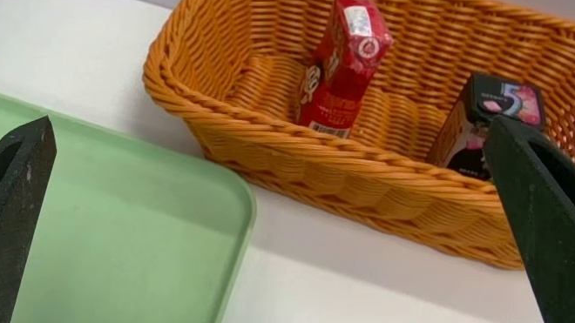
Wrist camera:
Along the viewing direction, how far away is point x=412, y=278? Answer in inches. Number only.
14.3
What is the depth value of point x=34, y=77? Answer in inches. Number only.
15.7
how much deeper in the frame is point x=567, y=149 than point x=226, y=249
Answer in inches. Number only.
2.9
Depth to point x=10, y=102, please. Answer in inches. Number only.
14.3
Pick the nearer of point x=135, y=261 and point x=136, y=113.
point x=135, y=261
